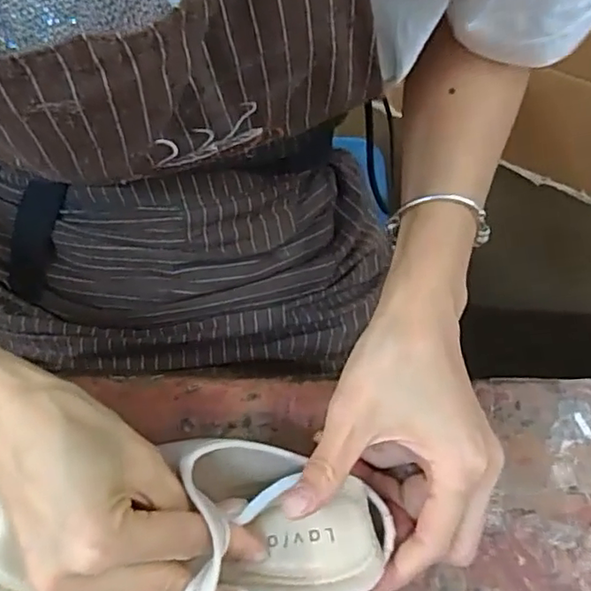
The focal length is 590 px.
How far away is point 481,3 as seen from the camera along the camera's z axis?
0.893ft

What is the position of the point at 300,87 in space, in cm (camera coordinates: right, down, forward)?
(0.2, -9.1, 25.7)

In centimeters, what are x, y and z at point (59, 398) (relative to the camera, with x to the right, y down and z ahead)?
(-9.9, 4.3, 24.2)

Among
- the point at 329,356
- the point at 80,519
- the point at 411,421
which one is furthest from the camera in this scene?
the point at 329,356

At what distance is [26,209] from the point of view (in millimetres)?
363

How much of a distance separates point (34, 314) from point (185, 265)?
0.13 m

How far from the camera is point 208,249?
1.250 feet

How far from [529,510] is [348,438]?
4.57 inches

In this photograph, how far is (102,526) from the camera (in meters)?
0.21

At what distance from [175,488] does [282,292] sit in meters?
0.19

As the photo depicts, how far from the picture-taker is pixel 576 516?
31.2 centimetres

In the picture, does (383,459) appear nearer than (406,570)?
No

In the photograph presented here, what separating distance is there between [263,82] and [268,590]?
21.9 centimetres

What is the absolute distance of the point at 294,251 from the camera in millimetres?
414

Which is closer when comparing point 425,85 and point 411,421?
point 411,421

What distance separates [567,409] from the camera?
1.102ft

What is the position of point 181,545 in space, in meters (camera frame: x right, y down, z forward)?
(-0.046, 0.101, 0.235)

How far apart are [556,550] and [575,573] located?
0.01 metres

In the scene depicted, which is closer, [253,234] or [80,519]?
[80,519]

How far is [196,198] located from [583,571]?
28.9cm

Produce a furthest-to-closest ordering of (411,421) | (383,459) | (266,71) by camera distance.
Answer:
(383,459), (411,421), (266,71)

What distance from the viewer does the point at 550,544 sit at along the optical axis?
305 millimetres

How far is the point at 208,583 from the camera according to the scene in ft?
0.78
